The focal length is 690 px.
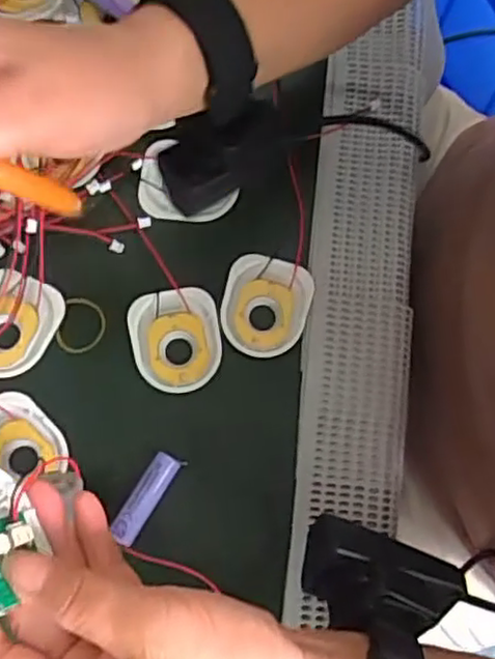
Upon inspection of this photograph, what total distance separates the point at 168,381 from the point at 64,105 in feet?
0.605

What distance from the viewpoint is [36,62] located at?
22.7cm

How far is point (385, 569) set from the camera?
0.996ft

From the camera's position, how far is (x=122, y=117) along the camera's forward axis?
0.250 m

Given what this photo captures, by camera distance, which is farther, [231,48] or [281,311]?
[281,311]

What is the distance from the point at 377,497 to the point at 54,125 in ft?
0.829

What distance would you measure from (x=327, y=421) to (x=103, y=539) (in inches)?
5.69

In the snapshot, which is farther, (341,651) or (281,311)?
(281,311)

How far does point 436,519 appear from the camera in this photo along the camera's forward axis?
467 millimetres

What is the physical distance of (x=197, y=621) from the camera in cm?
24.5

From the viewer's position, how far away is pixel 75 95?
231 millimetres

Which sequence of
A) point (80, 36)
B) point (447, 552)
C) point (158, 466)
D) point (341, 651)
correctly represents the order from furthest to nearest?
1. point (447, 552)
2. point (158, 466)
3. point (341, 651)
4. point (80, 36)

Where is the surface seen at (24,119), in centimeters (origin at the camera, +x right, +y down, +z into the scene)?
(-7.2, -6.8, 22.3)

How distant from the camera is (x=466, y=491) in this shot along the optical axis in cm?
44.2

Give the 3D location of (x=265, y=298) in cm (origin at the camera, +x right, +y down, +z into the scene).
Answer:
(1.0, -1.8, 39.5)

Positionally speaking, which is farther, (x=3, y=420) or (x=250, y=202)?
(x=250, y=202)

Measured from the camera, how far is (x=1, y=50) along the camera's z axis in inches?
8.89

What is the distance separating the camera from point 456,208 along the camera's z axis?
421mm

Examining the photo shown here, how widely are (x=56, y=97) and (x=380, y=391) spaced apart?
23.8cm

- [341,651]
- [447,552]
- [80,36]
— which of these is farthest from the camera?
[447,552]

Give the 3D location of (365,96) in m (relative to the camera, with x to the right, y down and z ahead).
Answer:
(0.074, -0.146, 0.424)

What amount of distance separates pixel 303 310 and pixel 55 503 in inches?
6.91

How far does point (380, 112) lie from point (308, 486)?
0.230 metres
